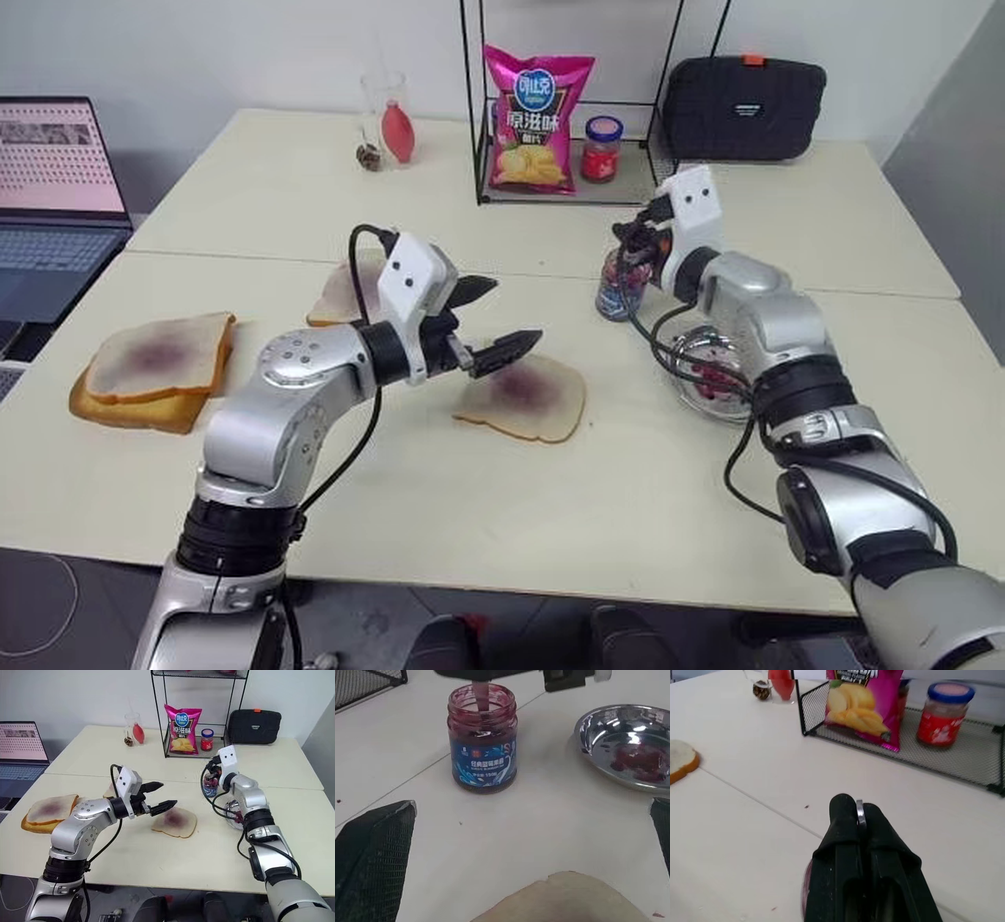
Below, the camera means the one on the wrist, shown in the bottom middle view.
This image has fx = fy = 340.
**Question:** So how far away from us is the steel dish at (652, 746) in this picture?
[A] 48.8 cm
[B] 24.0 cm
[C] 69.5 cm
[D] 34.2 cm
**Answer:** D

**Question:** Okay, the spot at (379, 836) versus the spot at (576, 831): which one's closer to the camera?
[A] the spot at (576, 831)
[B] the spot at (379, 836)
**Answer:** B

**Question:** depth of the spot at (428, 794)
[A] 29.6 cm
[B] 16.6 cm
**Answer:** A

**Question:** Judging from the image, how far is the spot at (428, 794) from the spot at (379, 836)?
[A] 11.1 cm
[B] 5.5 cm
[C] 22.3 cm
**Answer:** C

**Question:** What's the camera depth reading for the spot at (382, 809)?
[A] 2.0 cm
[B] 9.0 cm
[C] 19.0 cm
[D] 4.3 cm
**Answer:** B

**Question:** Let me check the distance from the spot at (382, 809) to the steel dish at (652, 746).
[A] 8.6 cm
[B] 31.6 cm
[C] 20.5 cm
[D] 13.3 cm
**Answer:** B

